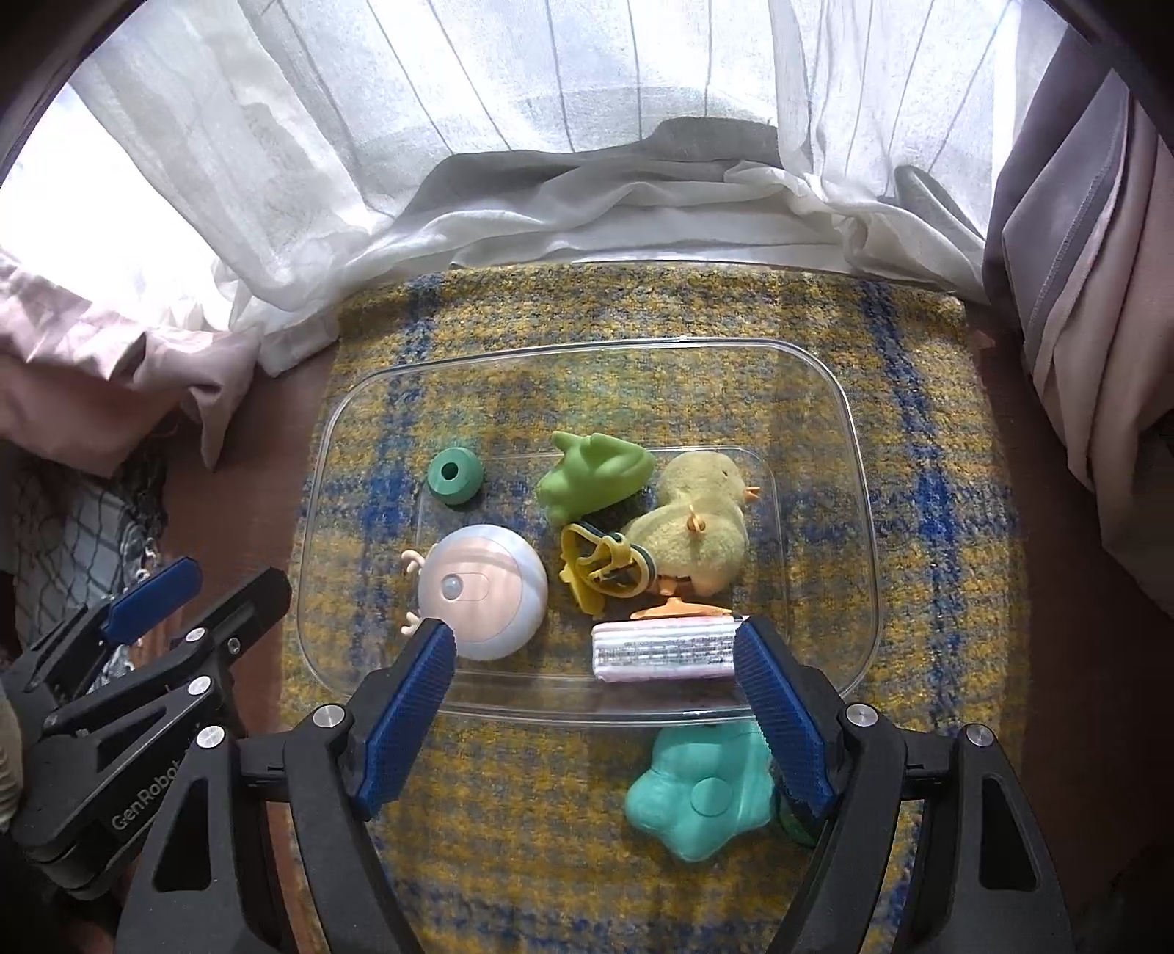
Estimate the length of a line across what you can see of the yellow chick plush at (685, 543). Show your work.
Actual size: about 7.1 cm
Opposite edges: (656, 588), (736, 467)
Size in the image = sqrt((736 - 656)^2 + (588 - 467)^2) = 145 px
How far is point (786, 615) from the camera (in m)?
0.235
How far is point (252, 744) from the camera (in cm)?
5.9
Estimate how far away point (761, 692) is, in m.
0.089
